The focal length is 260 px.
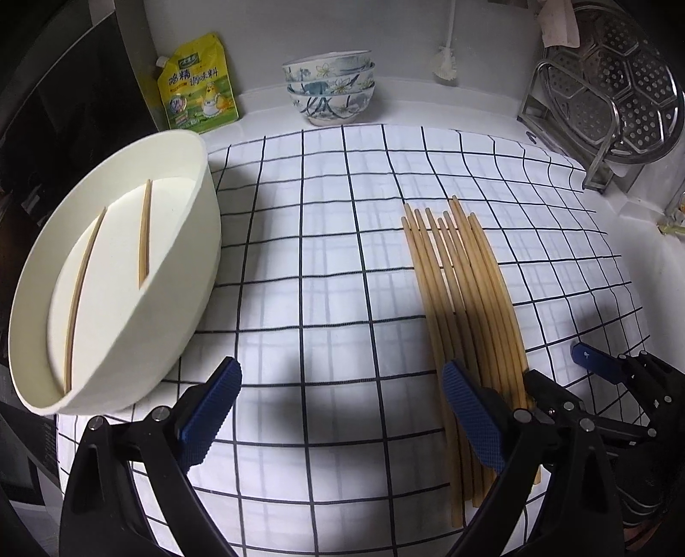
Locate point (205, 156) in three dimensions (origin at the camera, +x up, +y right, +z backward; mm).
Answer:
(91, -95, -148)

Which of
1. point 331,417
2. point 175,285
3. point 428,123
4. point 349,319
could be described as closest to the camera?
point 175,285

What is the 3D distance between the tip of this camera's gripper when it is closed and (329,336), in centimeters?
4.1

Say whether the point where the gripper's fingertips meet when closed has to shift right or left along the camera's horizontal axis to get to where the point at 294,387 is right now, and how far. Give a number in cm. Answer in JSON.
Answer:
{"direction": "left", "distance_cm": 3.0}

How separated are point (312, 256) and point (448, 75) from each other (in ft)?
1.32

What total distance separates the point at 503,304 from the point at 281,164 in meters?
0.26

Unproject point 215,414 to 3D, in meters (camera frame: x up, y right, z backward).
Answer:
(-0.047, -0.047, -0.081)

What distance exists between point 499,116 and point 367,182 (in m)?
0.38

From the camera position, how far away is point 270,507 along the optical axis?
0.11m

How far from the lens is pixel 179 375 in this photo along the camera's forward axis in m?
0.16

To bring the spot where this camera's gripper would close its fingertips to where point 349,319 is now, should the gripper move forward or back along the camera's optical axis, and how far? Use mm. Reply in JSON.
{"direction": "forward", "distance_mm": 46}

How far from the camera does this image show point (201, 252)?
14.8 cm

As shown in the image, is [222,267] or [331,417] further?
[222,267]

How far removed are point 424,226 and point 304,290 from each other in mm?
113

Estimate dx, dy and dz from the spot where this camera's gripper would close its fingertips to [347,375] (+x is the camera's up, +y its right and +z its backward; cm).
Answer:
(-2.0, 0.3, -2.8)

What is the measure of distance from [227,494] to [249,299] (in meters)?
0.14

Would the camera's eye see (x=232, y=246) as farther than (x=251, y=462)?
Yes

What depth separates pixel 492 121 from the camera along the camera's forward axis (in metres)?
0.35

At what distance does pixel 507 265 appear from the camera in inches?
7.68

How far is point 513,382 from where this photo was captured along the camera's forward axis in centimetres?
14.5

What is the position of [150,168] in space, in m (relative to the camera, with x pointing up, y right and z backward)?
(0.139, -0.225, -0.223)

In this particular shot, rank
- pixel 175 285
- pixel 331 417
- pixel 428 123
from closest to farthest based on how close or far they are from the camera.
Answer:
1. pixel 175 285
2. pixel 331 417
3. pixel 428 123

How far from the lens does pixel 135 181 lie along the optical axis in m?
0.23

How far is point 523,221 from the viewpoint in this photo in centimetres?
22.0

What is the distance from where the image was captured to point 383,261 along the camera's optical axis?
198 mm

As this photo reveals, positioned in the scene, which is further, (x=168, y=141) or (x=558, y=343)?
(x=168, y=141)

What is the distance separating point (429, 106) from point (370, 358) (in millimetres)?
424
